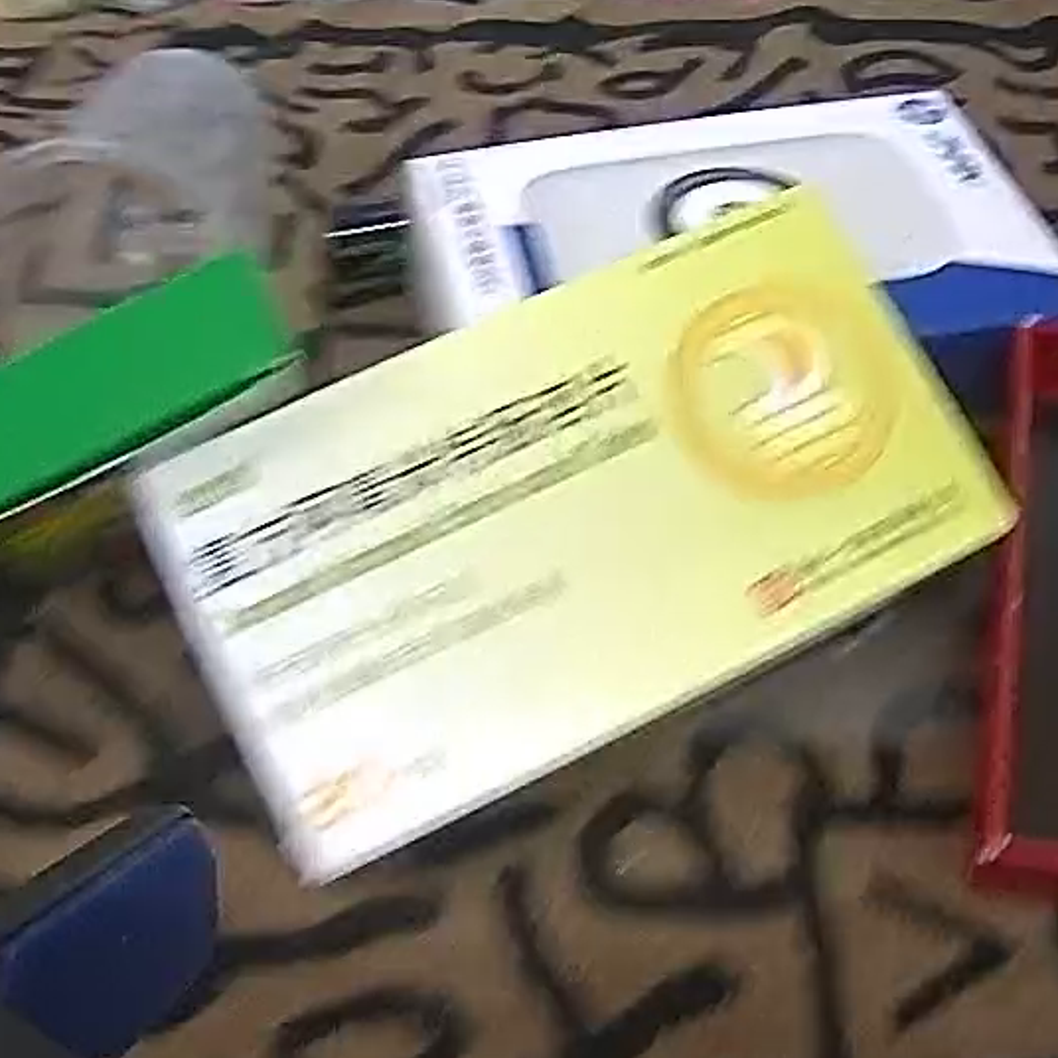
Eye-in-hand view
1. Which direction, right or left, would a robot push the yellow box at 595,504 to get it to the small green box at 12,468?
left
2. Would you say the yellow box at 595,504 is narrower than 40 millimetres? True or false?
false
